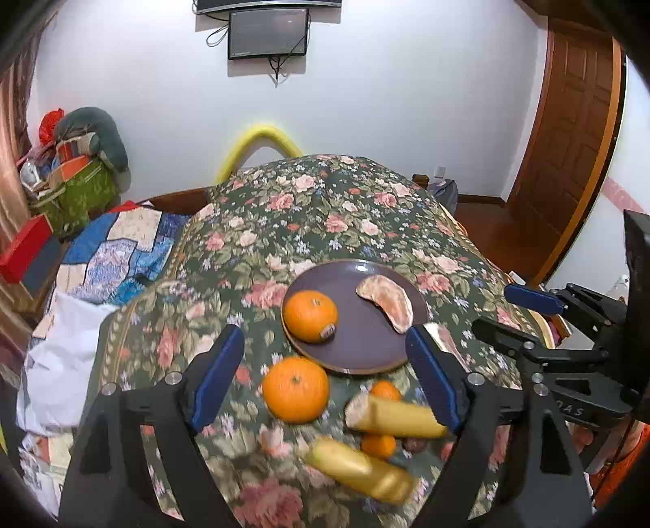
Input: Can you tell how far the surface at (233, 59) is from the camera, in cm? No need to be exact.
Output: 88 cm.
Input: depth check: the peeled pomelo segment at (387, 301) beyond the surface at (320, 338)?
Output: yes
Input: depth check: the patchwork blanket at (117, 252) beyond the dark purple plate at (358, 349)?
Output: yes
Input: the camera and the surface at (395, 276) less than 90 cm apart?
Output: yes
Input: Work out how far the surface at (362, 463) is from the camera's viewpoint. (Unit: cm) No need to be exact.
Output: Around 16 cm.
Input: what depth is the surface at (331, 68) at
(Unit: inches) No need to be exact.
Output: That's 41 in.
